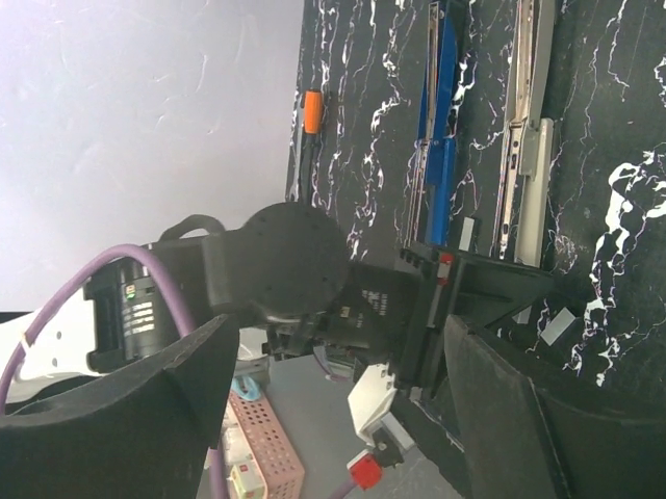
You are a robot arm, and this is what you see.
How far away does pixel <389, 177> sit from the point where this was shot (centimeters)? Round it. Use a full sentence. The depth of pixel <389, 177> is 56 cm.
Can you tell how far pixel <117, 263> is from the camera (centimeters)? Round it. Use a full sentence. The depth of pixel <117, 263> is 29 cm.
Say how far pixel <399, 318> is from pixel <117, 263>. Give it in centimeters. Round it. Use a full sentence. The vector from pixel <399, 318> to pixel <117, 263> has a length of 18 cm.
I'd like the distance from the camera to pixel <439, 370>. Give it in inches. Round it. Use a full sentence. Pixel <439, 370> has a depth from the camera of 11 in.
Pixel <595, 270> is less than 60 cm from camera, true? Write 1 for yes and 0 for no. 1
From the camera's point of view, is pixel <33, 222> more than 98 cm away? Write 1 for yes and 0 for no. 0
